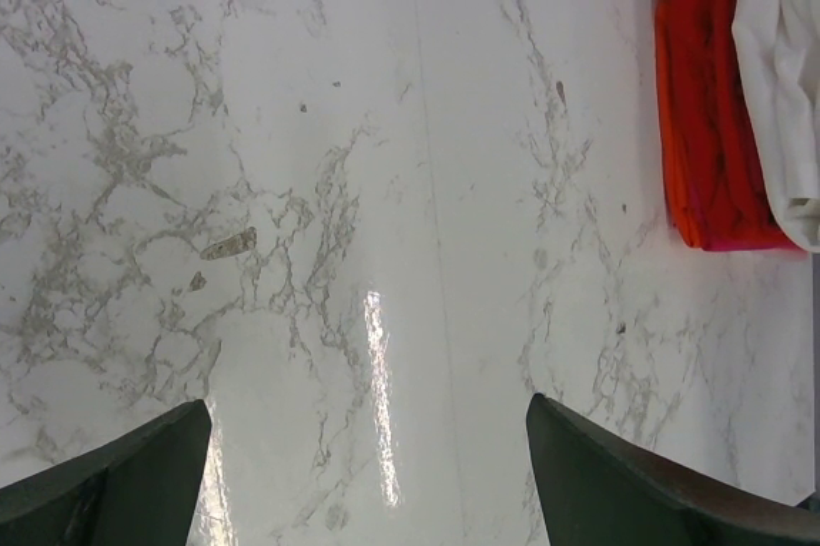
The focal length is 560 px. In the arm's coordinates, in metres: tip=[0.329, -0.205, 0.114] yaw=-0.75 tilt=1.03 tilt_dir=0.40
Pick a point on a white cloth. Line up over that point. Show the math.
White cloth: at (777, 32)
Going straight down, the gripper lands at: (232, 393)
Error right in the picture ≈ 0.312 m
Error up in the picture ≈ 0.211 m
Picture right, in the arm's axes = (cos(yaw), sin(yaw)) = (cos(-0.75), sin(-0.75)) = (0.732, -0.682)
Picture up, in the arm's axes = (-sin(yaw), cos(yaw)) = (0.682, 0.732)
Move = error right × picture right + error up × picture up = 0.312 × (0.732, -0.682) + 0.211 × (0.682, 0.732) = (0.372, -0.058) m
New position = tip + move = (0.329, -0.205) + (0.372, -0.058) = (0.701, -0.263) m
Distance to move = √(0.372² + (-0.058)²) = 0.376 m
Lined up before moving (within 0.02 m)? 0.376 ≥ 0.02, so no
